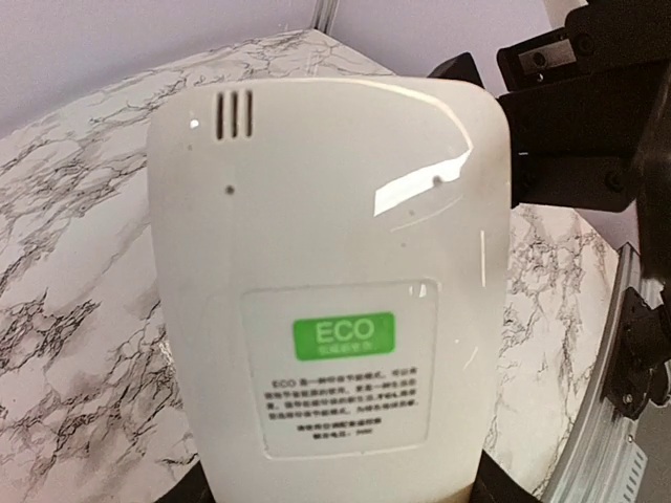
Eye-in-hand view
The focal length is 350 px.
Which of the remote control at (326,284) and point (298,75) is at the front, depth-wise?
the remote control at (326,284)
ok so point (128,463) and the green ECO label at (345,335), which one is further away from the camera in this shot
point (128,463)
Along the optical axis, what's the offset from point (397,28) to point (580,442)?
approximately -29.4 cm
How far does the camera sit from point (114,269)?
approximately 25.7 cm
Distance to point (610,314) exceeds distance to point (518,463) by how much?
approximately 12.4 cm
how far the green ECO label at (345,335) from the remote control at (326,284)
approximately 0.8 cm
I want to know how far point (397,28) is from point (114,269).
approximately 60.4 cm
